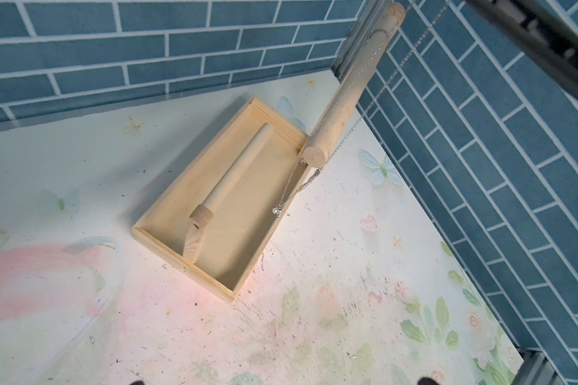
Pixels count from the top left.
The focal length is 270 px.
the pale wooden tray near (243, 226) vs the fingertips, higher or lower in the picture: Higher.
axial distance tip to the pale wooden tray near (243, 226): 31.2 cm.
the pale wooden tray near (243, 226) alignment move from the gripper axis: 5.9 cm to the left; 9.7 cm down.
